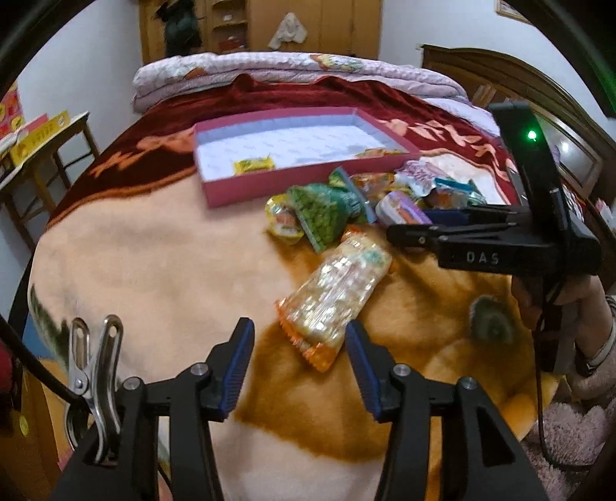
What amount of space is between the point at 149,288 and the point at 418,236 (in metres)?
0.22

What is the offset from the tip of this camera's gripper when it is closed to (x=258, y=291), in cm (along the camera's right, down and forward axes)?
(-2.8, -1.5, 3.6)

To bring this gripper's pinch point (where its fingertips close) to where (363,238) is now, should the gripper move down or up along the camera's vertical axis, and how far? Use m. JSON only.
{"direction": "up", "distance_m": 0.053}

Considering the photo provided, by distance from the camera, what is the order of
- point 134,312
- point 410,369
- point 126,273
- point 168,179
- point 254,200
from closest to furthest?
point 410,369 → point 134,312 → point 126,273 → point 254,200 → point 168,179

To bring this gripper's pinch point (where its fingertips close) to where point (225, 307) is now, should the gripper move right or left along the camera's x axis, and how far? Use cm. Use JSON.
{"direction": "left", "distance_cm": 5.1}

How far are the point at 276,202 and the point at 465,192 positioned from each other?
0.664 feet

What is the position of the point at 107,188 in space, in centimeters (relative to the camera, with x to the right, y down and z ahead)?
(-27.6, -10.9, 24.6)

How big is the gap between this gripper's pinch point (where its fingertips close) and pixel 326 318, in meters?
0.02

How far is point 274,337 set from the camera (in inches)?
5.75

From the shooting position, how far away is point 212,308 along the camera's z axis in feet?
0.52

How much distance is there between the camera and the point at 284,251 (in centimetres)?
18.9

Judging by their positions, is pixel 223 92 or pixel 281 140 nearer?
pixel 281 140

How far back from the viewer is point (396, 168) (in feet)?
0.86

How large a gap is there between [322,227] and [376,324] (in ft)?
0.28

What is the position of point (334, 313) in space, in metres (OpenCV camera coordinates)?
(0.021, 0.029, 0.136)

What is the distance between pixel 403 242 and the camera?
17.7cm

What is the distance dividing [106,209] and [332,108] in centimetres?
37.7

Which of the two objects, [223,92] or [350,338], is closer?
[350,338]

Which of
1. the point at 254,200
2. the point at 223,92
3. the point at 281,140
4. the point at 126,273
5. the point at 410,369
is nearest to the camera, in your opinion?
the point at 410,369

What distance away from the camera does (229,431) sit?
0.11 metres

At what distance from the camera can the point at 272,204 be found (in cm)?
19.3

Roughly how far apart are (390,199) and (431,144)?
0.31 meters

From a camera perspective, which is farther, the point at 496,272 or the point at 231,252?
the point at 231,252

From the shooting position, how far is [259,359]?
0.14 metres

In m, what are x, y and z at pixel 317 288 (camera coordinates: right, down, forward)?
(0.012, 0.015, 0.144)

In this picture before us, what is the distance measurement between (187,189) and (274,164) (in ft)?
0.34

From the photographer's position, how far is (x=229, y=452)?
99 millimetres
